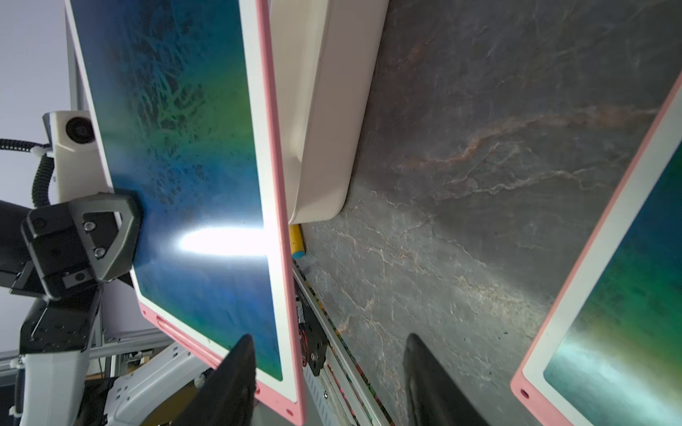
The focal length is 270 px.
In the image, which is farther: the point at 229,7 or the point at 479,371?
the point at 479,371

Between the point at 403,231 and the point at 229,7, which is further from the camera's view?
the point at 403,231

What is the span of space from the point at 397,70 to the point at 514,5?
0.11 meters

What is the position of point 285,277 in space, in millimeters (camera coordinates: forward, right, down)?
(116, -24, 25)

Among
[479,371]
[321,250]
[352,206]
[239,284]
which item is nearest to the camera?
[239,284]

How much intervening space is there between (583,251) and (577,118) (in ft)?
0.23

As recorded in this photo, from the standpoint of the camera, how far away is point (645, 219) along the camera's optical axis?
0.14 m

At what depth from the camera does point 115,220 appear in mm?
208

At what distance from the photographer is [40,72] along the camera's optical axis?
0.45 meters

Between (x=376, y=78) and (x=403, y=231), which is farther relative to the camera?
(x=376, y=78)

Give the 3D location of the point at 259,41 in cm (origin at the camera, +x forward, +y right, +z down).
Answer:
(9.6, -3.1, -5.9)

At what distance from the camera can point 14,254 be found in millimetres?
214

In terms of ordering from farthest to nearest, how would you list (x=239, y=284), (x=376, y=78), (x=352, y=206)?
(x=352, y=206) → (x=376, y=78) → (x=239, y=284)

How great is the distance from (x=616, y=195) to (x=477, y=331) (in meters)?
0.12

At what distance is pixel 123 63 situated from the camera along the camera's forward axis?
6.17 inches

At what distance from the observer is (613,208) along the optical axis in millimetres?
147

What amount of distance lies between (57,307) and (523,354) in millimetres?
355

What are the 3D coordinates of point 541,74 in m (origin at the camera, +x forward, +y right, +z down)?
(0.172, 0.124, -0.081)

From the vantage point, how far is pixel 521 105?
0.18 m

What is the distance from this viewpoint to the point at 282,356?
0.13 metres

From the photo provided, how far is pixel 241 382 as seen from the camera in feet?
0.27

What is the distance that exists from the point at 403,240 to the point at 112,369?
79.6 cm

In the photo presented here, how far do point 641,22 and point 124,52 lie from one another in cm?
27.7
